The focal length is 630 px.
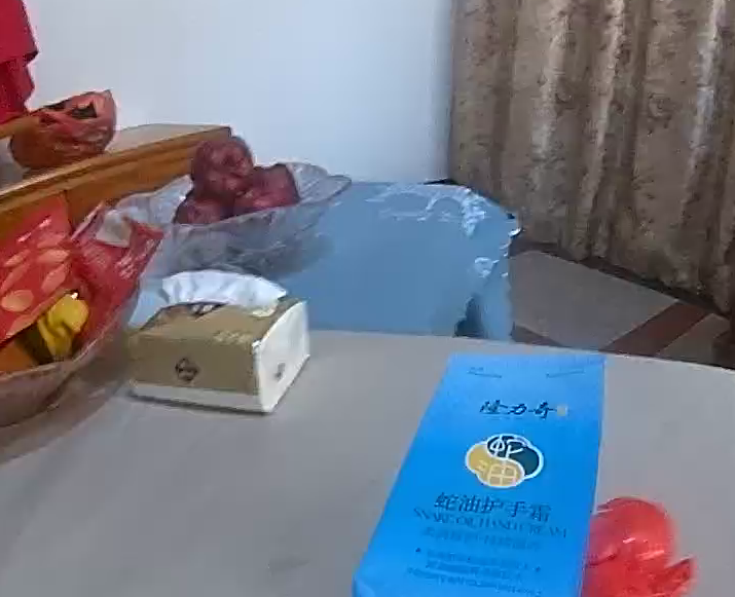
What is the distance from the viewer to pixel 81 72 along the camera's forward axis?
153.0 centimetres

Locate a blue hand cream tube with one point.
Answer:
[488,525]

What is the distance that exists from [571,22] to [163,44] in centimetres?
133.0

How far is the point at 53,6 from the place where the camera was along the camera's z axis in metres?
1.401

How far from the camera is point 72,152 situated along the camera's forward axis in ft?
4.132

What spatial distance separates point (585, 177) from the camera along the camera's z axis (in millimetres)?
2111

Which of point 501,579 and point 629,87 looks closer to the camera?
point 501,579

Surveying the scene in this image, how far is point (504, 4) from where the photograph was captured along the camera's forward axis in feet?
7.282

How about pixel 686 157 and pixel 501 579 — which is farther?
pixel 686 157

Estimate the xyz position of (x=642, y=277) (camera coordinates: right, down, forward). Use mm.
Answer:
(936, -103, 2042)

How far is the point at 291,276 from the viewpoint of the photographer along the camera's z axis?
0.683m

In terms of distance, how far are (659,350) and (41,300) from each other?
60.54 inches

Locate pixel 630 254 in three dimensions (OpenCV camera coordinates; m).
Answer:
(0.895, -0.184, 2.061)

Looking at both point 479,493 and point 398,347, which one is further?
point 398,347

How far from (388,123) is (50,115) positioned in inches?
56.69

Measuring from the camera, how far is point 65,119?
1.229 metres

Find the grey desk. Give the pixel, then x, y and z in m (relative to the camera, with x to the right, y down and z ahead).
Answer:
(5, 587), at (-0.215, 0.145, 0.291)

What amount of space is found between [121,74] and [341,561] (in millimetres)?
1686

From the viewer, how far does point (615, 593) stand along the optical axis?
0.763ft
